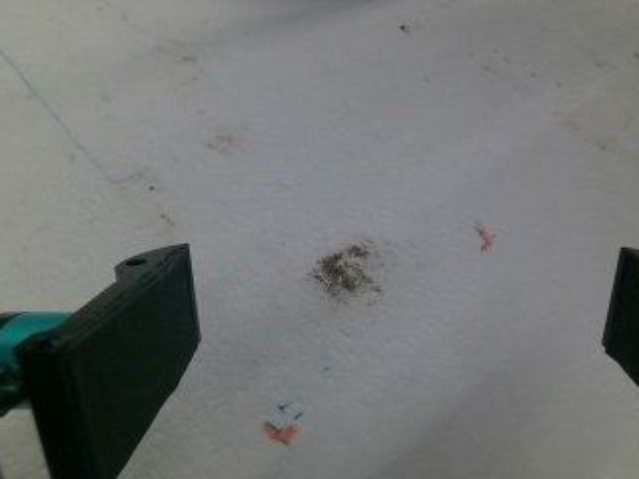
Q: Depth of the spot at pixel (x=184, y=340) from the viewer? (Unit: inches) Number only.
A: 3.7
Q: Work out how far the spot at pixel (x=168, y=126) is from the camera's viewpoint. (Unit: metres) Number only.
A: 0.180
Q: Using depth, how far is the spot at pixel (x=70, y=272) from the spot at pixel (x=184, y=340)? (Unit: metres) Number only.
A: 0.070
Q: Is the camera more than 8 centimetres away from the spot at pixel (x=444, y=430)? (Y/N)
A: Y
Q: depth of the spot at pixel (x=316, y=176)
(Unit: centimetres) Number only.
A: 17.2
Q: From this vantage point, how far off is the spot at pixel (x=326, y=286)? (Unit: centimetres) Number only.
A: 14.6
